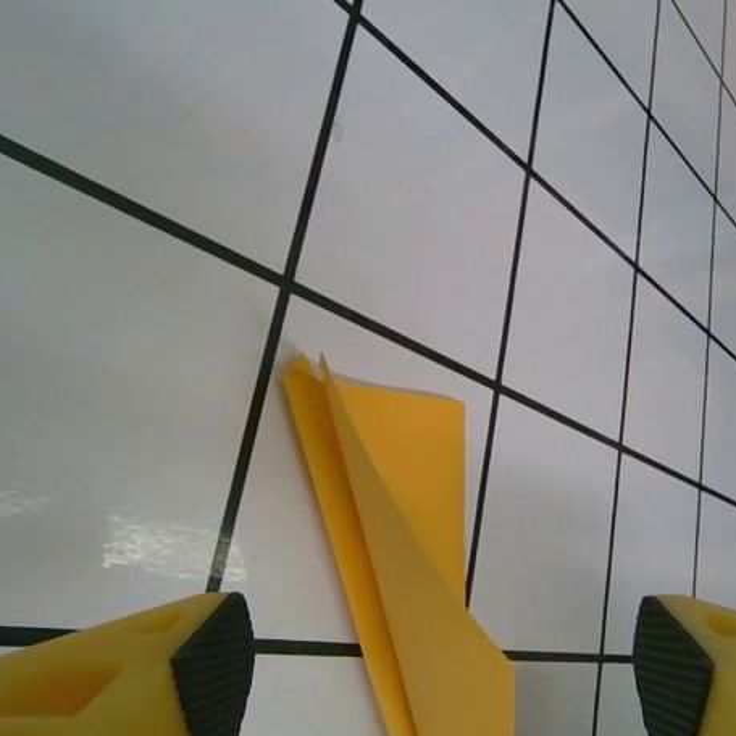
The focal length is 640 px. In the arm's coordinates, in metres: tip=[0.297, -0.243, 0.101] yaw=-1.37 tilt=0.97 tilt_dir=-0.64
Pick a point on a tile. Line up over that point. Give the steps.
Tile: pixel (202, 136)
Going straight down, the gripper lands at: (166, 562)
Offset right in the image ≈ 0.003 m
Offset up in the image ≈ 0.111 m
Image right, in the arm's axes = (cos(yaw), sin(yaw)) = (cos(-1.37), sin(-1.37)) = (0.199, -0.980)
Image up, in the arm's axes = (-sin(yaw), cos(yaw)) = (0.980, 0.199)
Move = offset right × image right + offset up × image up = 0.003 × (0.199, -0.980) + 0.111 × (0.980, 0.199) = (0.109, 0.019) m
Target = tip + move = (0.297, -0.243) + (0.109, 0.019) = (0.406, -0.224) m
Length of the move = √(0.109² + 0.019²) = 0.111 m
Lined up before moving (within 0.02 m)? 0.111 ≥ 0.02, so no
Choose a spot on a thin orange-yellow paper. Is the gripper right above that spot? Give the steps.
Thin orange-yellow paper: pixel (384, 455)
Going straight down, the gripper lands at: (166, 562)
Offset right in the image ≈ 0.070 m
Offset up in the image ≈ 0.027 m
Image right, in the arm's axes = (cos(yaw), sin(yaw)) = (cos(-1.37), sin(-1.37)) = (0.199, -0.980)
Image up, in the arm's axes = (-sin(yaw), cos(yaw)) = (0.980, 0.199)
Move = offset right × image right + offset up × image up = 0.070 × (0.199, -0.980) + 0.027 × (0.980, 0.199) = (0.040, -0.063) m
Target = tip + move = (0.297, -0.243) + (0.040, -0.063) = (0.337, -0.306) m
Length of the move = √(0.040² + (-0.063)²) = 0.075 m
Lined up (within 0.02 m)? 0.075 ≥ 0.02, so no
